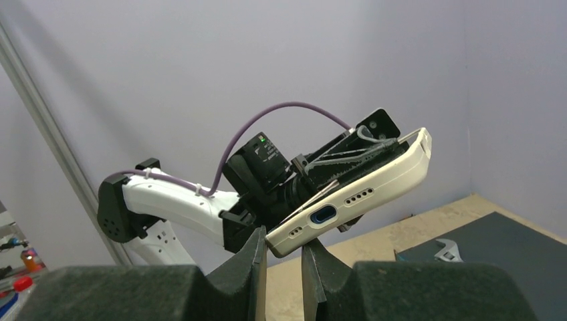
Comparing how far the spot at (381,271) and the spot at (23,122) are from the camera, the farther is the spot at (23,122).
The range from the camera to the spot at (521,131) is 68.3cm.
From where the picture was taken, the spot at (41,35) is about 61.5cm away.
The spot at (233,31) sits 67.4cm from the camera.
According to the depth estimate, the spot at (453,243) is 65.4cm from the camera.
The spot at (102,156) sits 71.2cm from the camera.
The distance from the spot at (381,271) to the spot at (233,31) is 72.9cm.
